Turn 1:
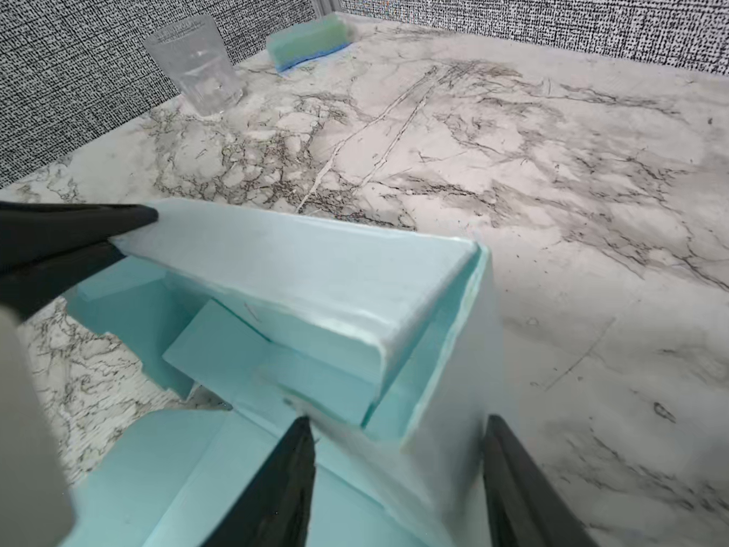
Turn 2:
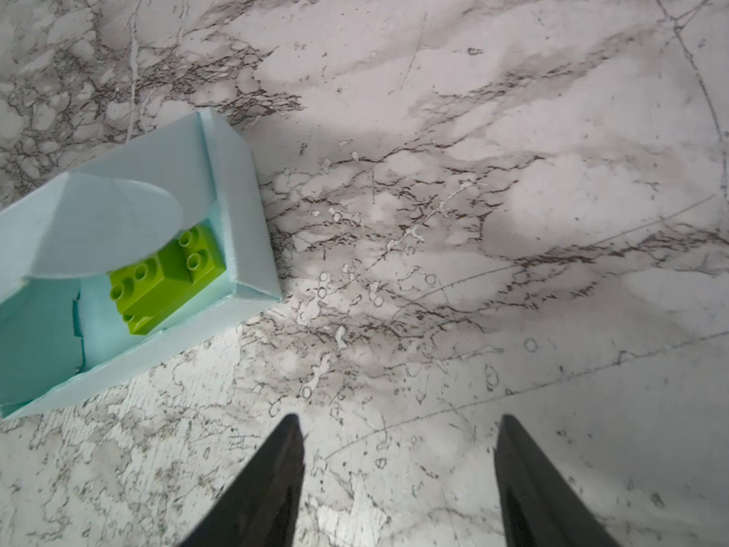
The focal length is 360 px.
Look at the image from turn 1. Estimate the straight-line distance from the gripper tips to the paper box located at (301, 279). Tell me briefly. My estimate: 4.6cm.
